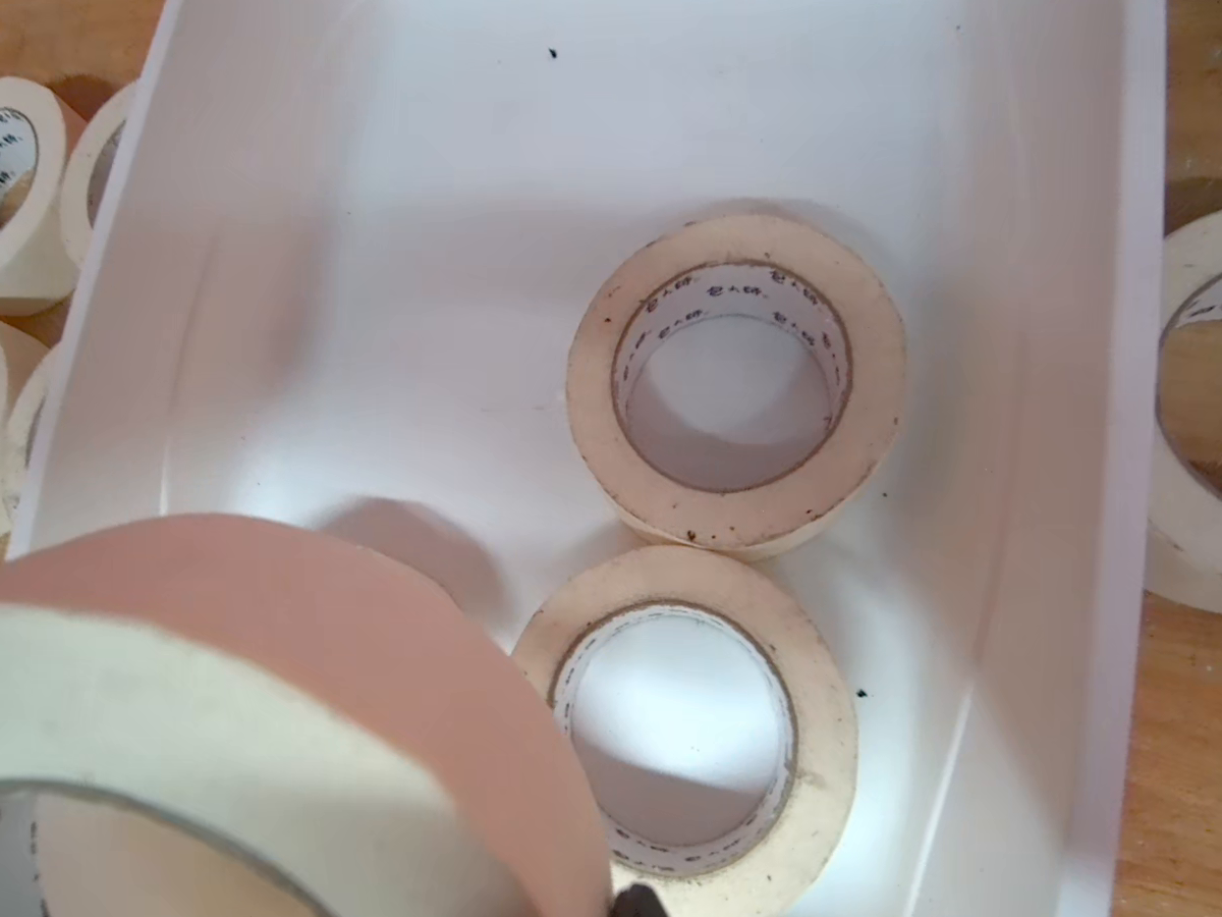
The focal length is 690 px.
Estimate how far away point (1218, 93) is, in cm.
25.3
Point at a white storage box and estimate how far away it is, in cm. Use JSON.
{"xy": [385, 186], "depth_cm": 34.6}
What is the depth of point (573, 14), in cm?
33.4
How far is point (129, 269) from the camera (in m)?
0.28
